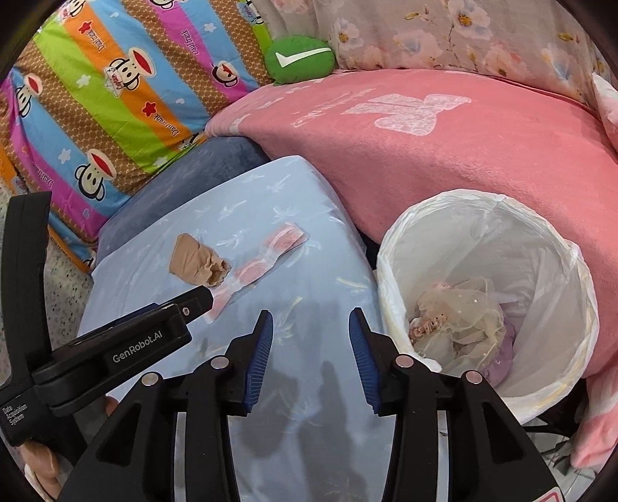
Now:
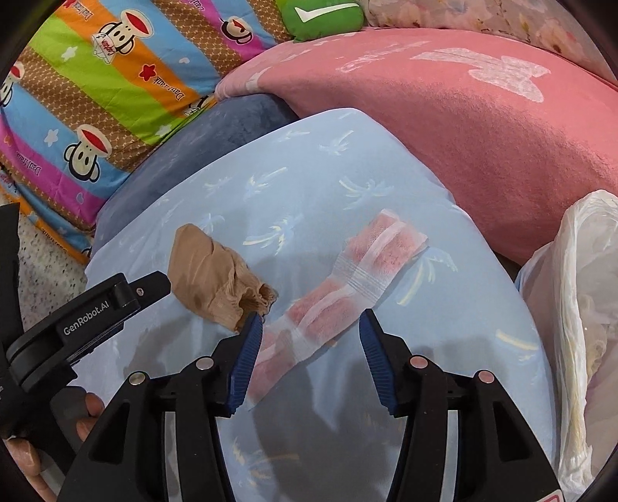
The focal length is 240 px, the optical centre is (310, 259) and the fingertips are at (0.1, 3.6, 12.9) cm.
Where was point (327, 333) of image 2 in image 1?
[249, 280]
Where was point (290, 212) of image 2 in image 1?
[243, 226]
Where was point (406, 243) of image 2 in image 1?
[290, 236]
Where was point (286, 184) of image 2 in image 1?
[244, 211]
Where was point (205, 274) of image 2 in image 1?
[193, 260]
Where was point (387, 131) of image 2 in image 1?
[316, 173]
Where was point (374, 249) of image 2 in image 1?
[275, 240]
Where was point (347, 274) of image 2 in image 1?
[263, 253]
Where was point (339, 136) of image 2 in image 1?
[280, 179]
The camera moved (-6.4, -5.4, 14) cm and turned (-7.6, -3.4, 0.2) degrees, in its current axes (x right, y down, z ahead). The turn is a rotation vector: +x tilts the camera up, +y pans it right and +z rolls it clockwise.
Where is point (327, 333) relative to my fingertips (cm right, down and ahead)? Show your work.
Match in image 1: (249, 280)
Lens distortion: small
With the camera's turn undone = (249, 280) rotated by (7.6, 3.4, -0.2) degrees = (264, 248)
Parallax in y = 248 − 333 = -85 px
Pixels from centre = 248 − 259 = -11 px
Depth = (focal length × move down − pixels from centre × move ahead) ÷ parallax = (240 × (-5.4) − (-11) × 14) ÷ (-85) = (-1296 − (-154)) ÷ (-85) = -1142 ÷ (-85) = 13.4 cm
Right of the camera = (x − centre x) × depth ÷ focal length = (327 − 310) × 13.4 ÷ 240 = 0.9 cm
Down from the camera = (y − centre y) × depth ÷ focal length = (333 − 259) × 13.4 ÷ 240 = 4.1 cm
Offset = (right, down, depth) − fingertips = (0.9, 4.1, 13.4) − (0.1, 3.6, 12.9) = (0.8, 0.5, 0.5) cm
Between the fingers? yes
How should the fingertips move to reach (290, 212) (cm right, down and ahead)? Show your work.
Match in image 1: (243, 226)
Lens distortion: too large to triangulate
Depth ≈ 21.0 cm
Right of the camera = (x − centre x) × depth ÷ focal length = (290 − 310) × 21.0 ÷ 240 = -1.8 cm
Down from the camera = (y − centre y) × depth ÷ focal length = (212 − 259) × 21.0 ÷ 240 = -4.1 cm
Offset = (right, down, depth) − fingertips = (-1.8, -4.1, 21.0) − (0.1, 3.6, 12.9) = (-1.9, -7.7, 8.1) cm
Between the fingers? no
